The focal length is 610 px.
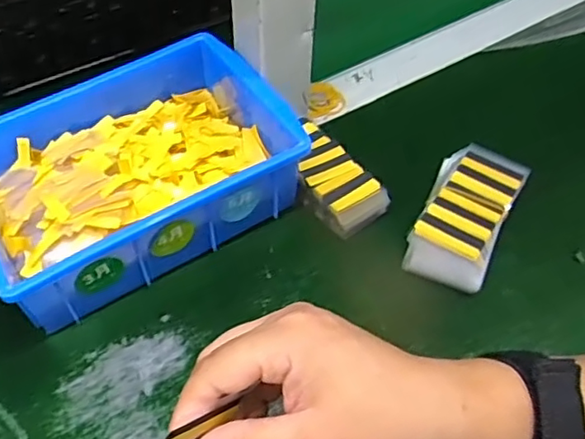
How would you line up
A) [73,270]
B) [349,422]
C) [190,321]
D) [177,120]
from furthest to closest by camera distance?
[177,120] → [190,321] → [73,270] → [349,422]

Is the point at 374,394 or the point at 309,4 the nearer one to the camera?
the point at 374,394

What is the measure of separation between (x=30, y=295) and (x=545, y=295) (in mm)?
301

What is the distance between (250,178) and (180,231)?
0.05 metres

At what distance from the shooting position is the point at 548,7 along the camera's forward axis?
556 mm

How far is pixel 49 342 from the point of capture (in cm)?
35.3

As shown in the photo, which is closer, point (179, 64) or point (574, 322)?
point (574, 322)

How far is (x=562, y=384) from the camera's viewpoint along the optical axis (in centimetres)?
24.8

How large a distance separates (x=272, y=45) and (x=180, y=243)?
0.448ft

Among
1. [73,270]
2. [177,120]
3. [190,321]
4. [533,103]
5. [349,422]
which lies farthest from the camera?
[533,103]

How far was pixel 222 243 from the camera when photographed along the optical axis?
0.39 meters

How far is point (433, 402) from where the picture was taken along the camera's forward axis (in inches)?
9.27

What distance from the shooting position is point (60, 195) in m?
0.36

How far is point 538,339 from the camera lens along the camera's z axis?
365 millimetres

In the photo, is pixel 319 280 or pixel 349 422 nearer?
pixel 349 422

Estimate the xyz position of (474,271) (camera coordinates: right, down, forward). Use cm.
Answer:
(10.6, 3.1, 36.0)

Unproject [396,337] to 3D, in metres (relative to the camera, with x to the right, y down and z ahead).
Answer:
(0.062, 0.071, 0.365)

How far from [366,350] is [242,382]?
0.05 m

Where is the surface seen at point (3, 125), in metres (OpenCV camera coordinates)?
(-0.184, -0.060, 0.377)

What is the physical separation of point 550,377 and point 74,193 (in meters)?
0.28

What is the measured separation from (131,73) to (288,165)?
0.14 meters

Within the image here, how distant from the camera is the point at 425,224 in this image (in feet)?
1.23

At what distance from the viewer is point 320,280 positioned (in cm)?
37.6
